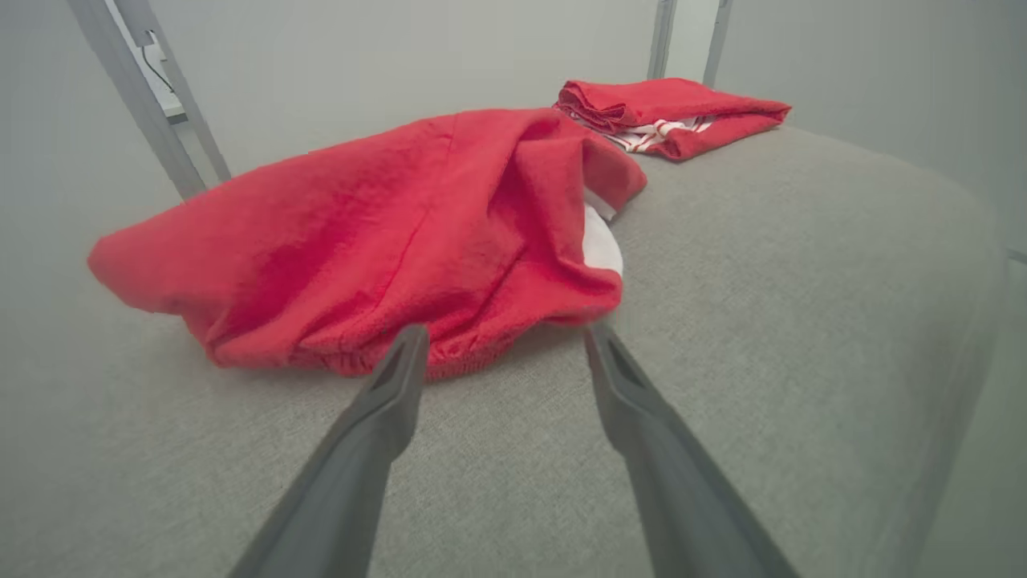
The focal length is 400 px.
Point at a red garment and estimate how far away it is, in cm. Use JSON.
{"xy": [679, 109], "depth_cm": 38.6}
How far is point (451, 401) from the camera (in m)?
0.17
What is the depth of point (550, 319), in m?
0.18
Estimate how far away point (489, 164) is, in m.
0.20
